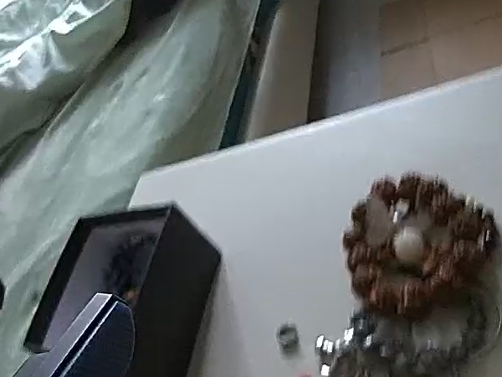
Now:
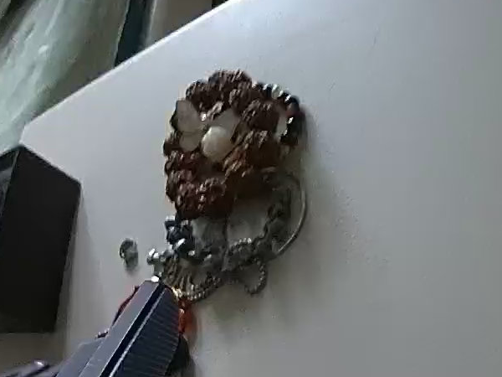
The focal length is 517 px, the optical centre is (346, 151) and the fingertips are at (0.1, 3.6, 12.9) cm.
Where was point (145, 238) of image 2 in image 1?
[308, 325]
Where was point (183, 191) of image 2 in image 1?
[379, 289]
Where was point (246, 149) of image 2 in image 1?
[456, 260]
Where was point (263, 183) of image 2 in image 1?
[465, 295]
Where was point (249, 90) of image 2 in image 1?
[450, 199]
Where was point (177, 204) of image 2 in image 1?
[370, 302]
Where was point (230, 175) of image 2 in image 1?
[438, 283]
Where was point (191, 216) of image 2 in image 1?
[378, 314]
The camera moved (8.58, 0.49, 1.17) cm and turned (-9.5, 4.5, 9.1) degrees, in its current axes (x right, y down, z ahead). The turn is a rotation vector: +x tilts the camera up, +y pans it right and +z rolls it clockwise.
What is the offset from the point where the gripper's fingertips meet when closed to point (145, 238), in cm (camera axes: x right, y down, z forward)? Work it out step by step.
Same point in image 1: (308, 325)
Lens distortion: too large to triangulate
Depth by eye ≈ 28.3 cm
Right of the camera ≈ -11.7 cm
Down from the camera ≈ 5.0 cm
Offset = (right, down, depth) − fingertips = (-11.7, 5.0, 28.3) − (0.1, 3.6, 12.9) = (-11.8, 1.4, 15.4) cm
If I closed now, would that point be between the fingertips? no
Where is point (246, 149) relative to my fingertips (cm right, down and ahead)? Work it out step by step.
Same point in image 1: (456, 260)
Lens distortion: small
Without the rotation = (456, 260) rotated by (9.5, -4.5, -9.1) degrees = (421, 157)
Disparity in x = 421 − 246 = 175 px
Pixels from centre = 421 − 346 = 75 px
Depth = (focal length × move right − pixels from centre × move ahead) ÷ disparity = (517 × 8.58 − 75 × 1.17) ÷ 175 = (4435.86 − 87.75) ÷ 175 = 4348.11 ÷ 175 = 24.8 cm
Right of the camera = (x − centre x) × depth ÷ focal length = (246 − 346) × 24.8 ÷ 517 = -4.8 cm
Down from the camera = (y − centre y) × depth ÷ focal length = (149 − 151) × 24.8 ÷ 517 = -0.1 cm
Offset = (right, down, depth) − fingertips = (-4.8, -0.1, 24.8) − (0.1, 3.6, 12.9) = (-4.9, -3.7, 11.9) cm
If I closed now, would that point be between the fingertips? no
